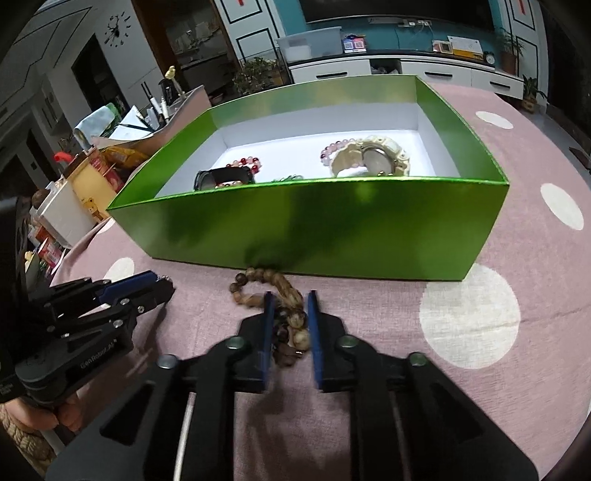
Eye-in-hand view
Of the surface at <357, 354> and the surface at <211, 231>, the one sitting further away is the surface at <211, 231>.
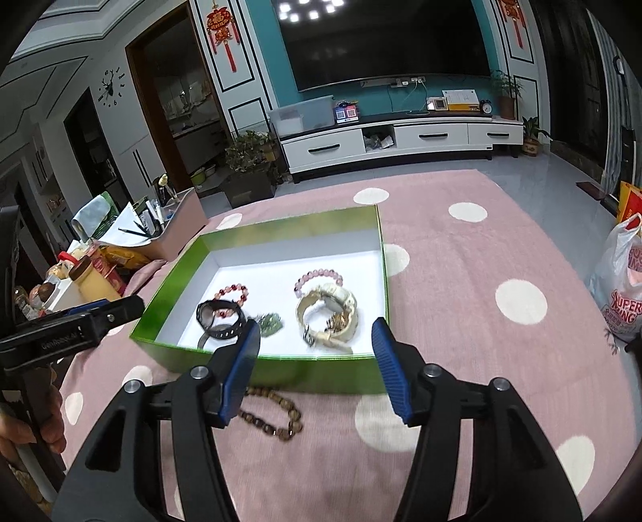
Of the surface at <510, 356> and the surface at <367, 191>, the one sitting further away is the surface at <367, 191>.
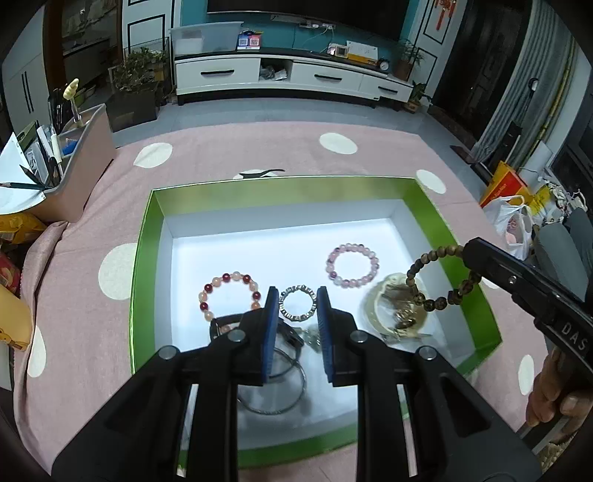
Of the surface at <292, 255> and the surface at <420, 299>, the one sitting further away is the surface at <292, 255>.
